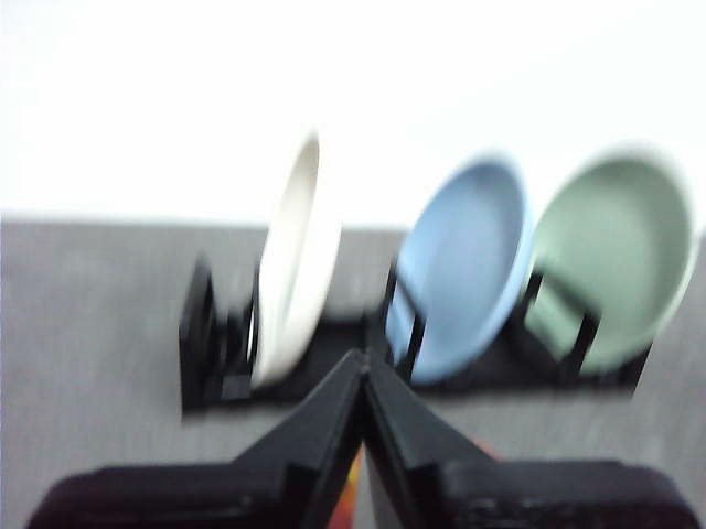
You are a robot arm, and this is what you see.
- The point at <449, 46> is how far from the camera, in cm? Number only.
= 70.3
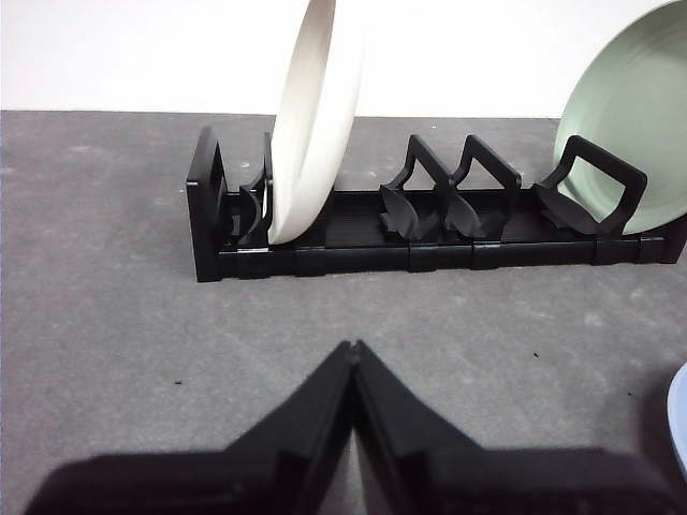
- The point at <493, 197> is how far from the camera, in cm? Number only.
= 47.6
